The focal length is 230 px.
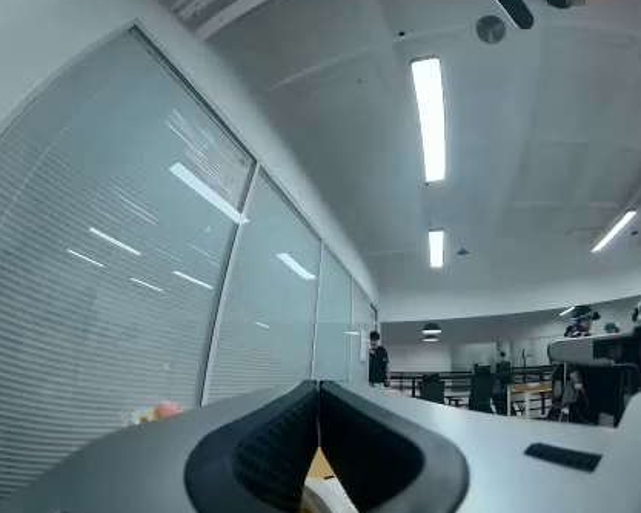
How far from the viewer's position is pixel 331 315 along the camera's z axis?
237.1 centimetres

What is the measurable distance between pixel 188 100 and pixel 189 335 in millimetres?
1168

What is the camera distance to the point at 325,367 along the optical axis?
2.080 meters

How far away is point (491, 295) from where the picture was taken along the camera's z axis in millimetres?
4225

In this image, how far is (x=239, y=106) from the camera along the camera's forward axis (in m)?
1.367

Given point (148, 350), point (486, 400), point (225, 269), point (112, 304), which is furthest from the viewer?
point (486, 400)

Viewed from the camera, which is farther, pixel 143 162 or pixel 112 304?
pixel 143 162

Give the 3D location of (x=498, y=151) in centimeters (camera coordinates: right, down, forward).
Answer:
(237.4, -143.9, 255.3)

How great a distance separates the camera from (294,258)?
1.809 metres

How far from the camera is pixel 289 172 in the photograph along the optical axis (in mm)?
1936

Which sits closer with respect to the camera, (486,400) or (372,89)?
(372,89)

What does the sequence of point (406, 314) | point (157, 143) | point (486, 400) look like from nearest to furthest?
point (157, 143) → point (486, 400) → point (406, 314)

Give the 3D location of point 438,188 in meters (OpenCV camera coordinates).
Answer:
(1.794, -1.056, 3.277)

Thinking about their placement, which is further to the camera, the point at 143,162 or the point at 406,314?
the point at 406,314

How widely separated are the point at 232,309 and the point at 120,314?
564 mm

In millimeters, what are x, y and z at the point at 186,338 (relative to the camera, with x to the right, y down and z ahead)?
(-572, 347, 871)

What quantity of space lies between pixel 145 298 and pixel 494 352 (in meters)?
7.070

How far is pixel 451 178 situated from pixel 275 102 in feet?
8.606

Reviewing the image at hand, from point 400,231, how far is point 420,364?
3690mm

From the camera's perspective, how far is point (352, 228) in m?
3.598

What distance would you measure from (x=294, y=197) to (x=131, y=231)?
132.2 cm

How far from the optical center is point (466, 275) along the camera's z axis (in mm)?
4952

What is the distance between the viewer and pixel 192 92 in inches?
39.70
